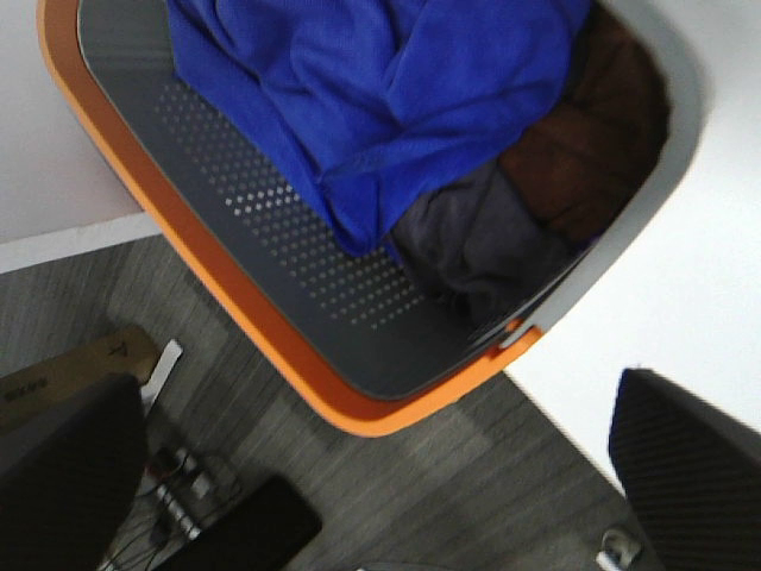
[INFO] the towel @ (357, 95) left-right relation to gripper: Left.
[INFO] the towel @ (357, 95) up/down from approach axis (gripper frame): Up 3.4cm.
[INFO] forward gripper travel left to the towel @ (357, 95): 32.4cm.
